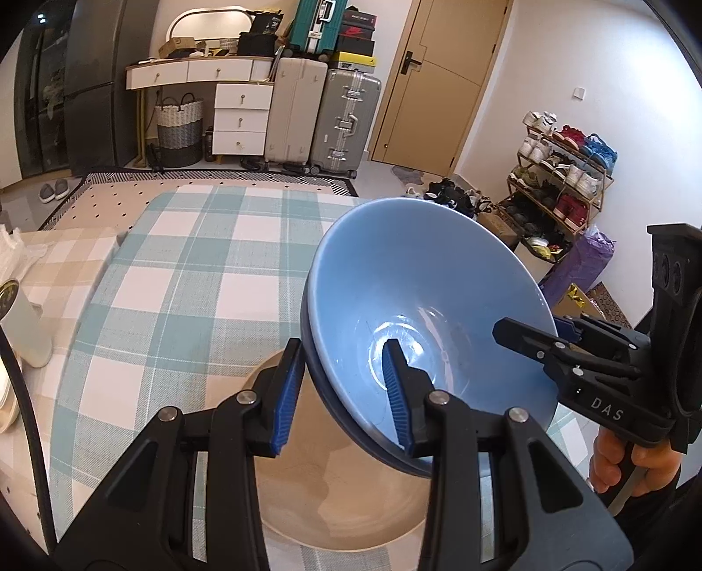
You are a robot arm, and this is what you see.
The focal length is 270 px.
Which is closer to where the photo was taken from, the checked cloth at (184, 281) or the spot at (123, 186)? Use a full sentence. Between the checked cloth at (184, 281) and the spot at (123, 186), the one more in the foreground is the checked cloth at (184, 281).
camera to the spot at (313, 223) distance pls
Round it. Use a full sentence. The camera sees the spot at (313, 223) at a depth of 60 cm.
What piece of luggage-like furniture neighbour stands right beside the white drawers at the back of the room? A pale upright suitcase
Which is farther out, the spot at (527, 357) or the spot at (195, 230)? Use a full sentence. Depth comparison of the spot at (527, 357) and the spot at (195, 230): the farther is the spot at (195, 230).
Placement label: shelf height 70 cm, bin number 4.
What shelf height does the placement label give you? The label gives a shelf height of 70 cm.
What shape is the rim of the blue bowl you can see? Round
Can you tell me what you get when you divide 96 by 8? Dividing 96 by 8 gives 12.
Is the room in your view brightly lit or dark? The room is brightly lit.
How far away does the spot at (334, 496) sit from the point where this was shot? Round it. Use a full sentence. The spot at (334, 496) sits 22 cm from the camera.
